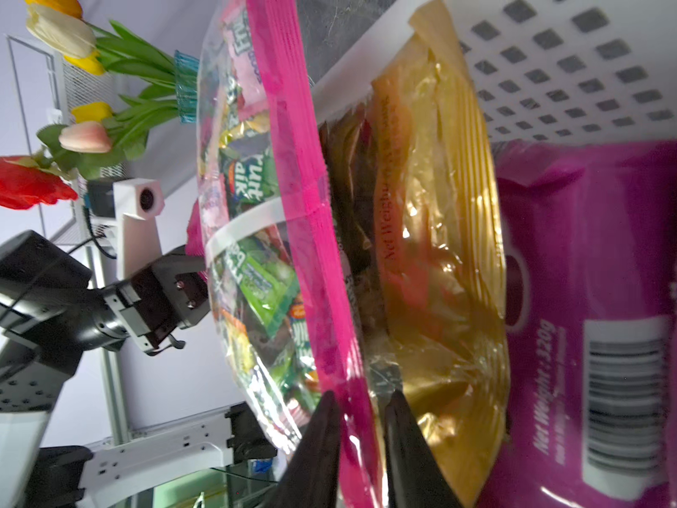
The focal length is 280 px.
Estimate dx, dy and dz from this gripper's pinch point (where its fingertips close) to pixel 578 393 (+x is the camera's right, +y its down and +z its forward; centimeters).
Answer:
(5.6, -1.4, -2.4)

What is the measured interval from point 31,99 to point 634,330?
77.2cm

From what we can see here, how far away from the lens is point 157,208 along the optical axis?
265mm

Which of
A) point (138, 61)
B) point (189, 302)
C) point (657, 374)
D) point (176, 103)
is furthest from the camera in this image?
point (176, 103)

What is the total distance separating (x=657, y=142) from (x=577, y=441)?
73 millimetres

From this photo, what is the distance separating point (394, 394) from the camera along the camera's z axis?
0.295 ft

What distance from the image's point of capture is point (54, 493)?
1.359ft

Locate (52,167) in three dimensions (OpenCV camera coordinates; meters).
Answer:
(-0.347, -0.098, 0.370)

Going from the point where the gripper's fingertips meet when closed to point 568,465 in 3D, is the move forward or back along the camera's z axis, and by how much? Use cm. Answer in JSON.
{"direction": "back", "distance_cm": 2.0}

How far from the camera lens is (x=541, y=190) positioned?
0.260 feet

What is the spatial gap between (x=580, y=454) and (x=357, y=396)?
61 millimetres

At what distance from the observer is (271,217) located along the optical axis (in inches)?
3.63

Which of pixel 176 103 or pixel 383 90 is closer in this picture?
pixel 383 90

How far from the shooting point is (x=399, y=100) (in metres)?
0.09

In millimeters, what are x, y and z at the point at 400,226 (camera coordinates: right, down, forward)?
(21, -8, 92)

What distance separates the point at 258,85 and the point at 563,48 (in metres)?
0.10

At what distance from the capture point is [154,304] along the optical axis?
254 mm

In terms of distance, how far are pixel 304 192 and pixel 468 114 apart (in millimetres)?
50

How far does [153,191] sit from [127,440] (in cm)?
79.1

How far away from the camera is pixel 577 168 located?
6.9 centimetres

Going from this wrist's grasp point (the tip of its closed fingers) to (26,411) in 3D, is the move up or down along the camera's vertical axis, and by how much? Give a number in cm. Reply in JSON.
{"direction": "down", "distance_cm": 8.9}

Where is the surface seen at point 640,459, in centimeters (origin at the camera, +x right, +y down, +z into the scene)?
(7.1, 4.5, 6.2)

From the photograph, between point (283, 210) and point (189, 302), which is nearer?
point (283, 210)

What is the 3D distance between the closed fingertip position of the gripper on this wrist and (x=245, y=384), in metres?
0.04

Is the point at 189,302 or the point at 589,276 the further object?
the point at 189,302

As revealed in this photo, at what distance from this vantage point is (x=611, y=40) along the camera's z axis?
0.07 meters

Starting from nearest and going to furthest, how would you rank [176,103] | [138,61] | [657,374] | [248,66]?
[657,374]
[248,66]
[138,61]
[176,103]
